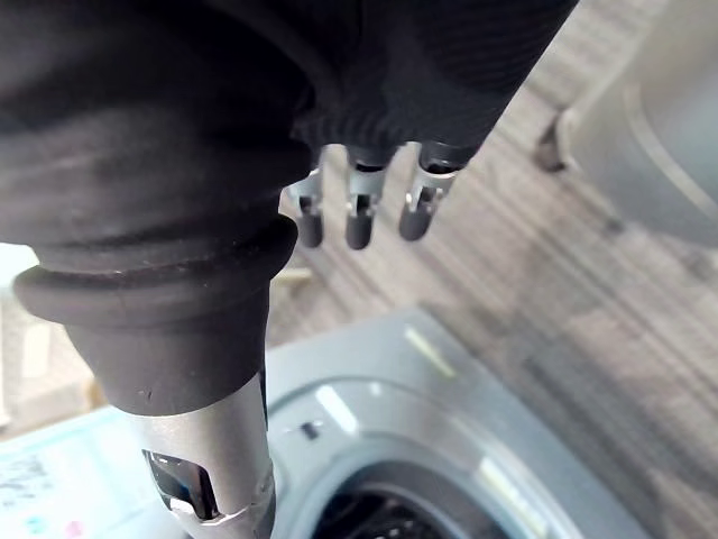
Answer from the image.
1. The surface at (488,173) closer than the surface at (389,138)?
no
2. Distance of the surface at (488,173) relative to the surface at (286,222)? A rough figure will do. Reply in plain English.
About 59 cm.
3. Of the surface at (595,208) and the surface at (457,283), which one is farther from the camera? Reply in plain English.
The surface at (457,283) lies farther out.
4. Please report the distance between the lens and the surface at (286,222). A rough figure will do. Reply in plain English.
Around 7 cm.
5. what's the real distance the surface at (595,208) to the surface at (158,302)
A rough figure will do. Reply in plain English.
Straight line: 60 cm.
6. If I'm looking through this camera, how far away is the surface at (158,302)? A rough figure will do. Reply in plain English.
Roughly 5 cm from the viewpoint.
